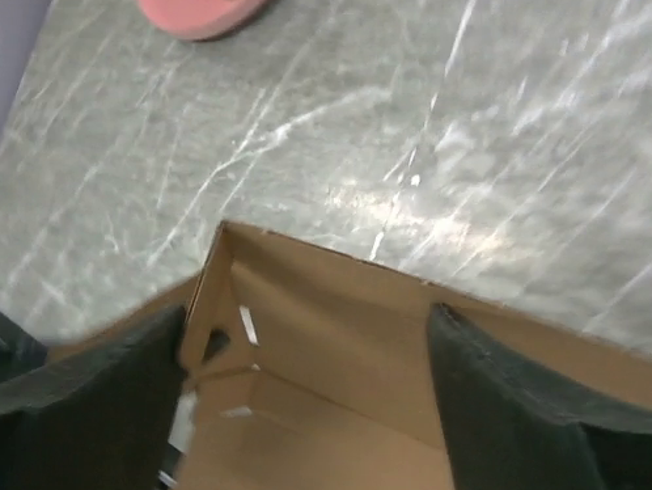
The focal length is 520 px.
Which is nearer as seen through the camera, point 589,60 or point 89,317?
point 589,60

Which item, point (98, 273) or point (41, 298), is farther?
point (41, 298)

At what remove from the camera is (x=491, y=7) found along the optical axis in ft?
1.138

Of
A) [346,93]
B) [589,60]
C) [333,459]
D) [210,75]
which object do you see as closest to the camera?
[333,459]

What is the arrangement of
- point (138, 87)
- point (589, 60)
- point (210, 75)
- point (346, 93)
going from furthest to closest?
1. point (138, 87)
2. point (210, 75)
3. point (346, 93)
4. point (589, 60)

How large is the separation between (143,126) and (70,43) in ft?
0.584

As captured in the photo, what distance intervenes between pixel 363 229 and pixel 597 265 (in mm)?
147

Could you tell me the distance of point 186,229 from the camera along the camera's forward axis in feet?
1.434

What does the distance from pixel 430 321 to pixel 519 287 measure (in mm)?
177

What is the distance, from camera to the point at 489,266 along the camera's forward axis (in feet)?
1.036

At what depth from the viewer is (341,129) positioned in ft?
1.260

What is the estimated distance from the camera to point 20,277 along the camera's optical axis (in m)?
0.536

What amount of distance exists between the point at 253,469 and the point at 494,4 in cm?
33.3

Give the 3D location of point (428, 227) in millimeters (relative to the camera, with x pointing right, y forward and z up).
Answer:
(67, 338, 11)

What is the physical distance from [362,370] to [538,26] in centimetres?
25.1

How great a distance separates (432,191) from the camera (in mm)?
342

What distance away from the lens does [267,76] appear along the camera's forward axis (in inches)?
16.79

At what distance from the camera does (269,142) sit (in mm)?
413

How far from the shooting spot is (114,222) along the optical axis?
18.96 inches

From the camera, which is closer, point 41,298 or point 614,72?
point 614,72

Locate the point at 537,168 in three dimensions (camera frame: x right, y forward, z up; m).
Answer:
(0.129, 0.314, 0.047)

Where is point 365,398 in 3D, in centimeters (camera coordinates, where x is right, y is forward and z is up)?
(2.0, 26.0, -7.8)

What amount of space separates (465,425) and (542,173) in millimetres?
240
